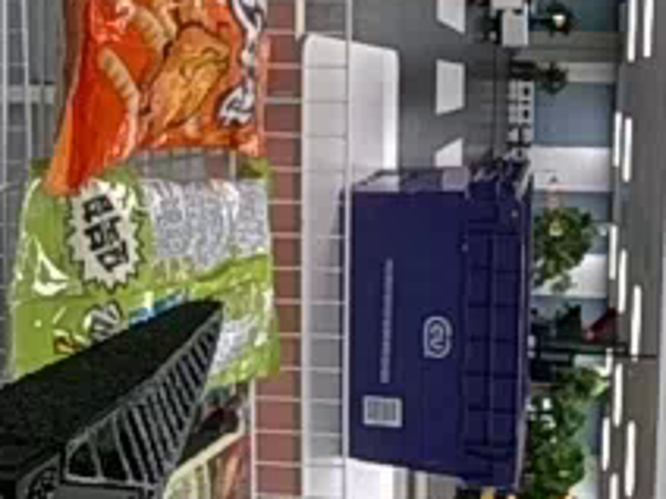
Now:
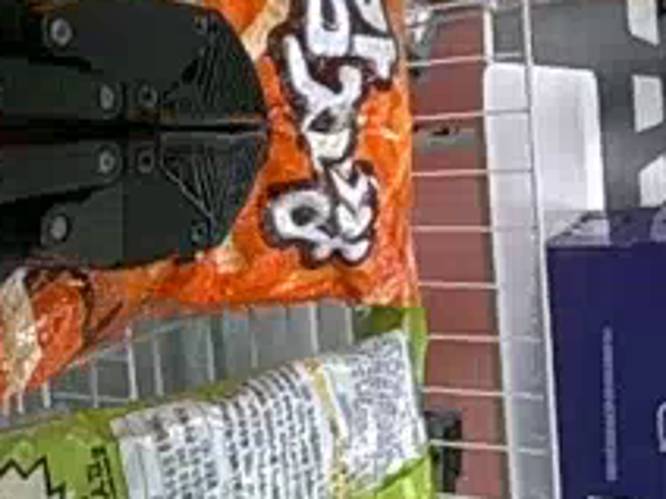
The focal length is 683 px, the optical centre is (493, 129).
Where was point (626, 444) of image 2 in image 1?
[397, 354]
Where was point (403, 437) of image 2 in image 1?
[259, 236]
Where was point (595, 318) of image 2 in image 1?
[380, 252]
